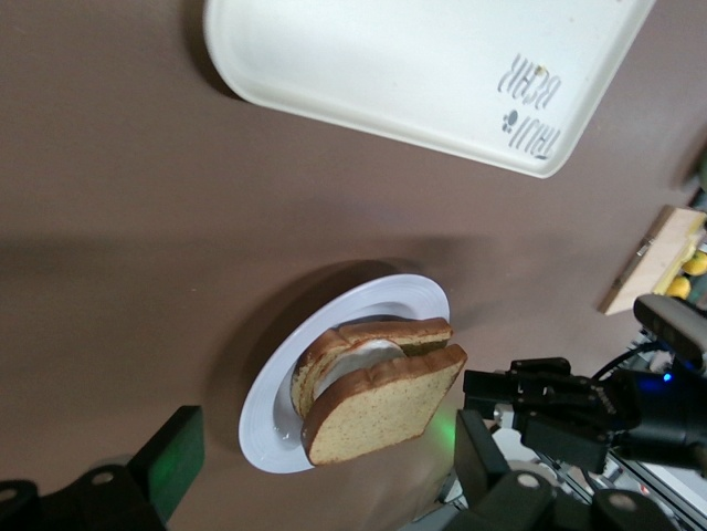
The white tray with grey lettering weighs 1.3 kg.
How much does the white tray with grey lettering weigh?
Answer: The white tray weighs 1.3 kg.
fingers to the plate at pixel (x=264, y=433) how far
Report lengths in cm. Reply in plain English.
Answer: My estimate: 20.0 centimeters.
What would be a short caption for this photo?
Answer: Robot workspace with a sandwich on a plate
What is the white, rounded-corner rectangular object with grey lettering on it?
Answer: It is a tray.
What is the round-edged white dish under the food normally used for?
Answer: Serving food
